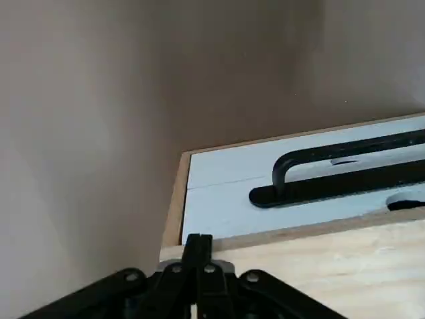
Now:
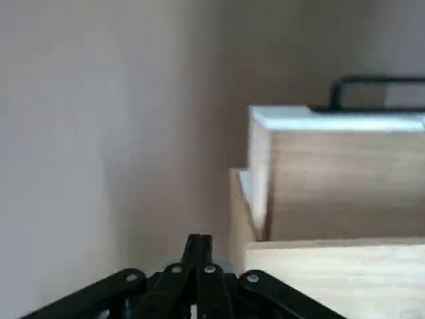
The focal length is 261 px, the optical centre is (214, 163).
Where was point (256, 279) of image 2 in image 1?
on the gripper
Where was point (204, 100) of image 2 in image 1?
[116, 68]
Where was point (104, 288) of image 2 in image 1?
on the gripper
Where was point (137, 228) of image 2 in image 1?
[85, 245]
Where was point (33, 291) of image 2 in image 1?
out of view
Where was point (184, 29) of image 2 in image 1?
out of view
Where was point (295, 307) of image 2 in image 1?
on the gripper
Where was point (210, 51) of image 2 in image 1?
out of view
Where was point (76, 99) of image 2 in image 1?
out of view
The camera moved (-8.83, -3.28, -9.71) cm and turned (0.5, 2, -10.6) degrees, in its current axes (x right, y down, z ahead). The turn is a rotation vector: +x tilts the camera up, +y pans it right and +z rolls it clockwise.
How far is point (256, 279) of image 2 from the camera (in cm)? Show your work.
In image 1: it moves with the camera, so can't triangulate
Depth ≈ 10.1 cm
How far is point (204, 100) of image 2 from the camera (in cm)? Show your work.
In image 1: (116, 68)
Lens distortion: small
With the camera's turn undone = (116, 68) rotated by (-0.5, -2, 10.6) degrees = (125, 52)
Parallax in x = 125 - 204 = -79 px
Pixels from centre = 125 - 214 = -89 px
Depth = (focal length * move right - pixels from centre * move ahead) / parallax = (261 * (-8.83) - (-89) * (-9.71)) / (-79) = (-2304.63 - 864.19) / (-79) = -3168.82 / (-79) = 40.1 cm
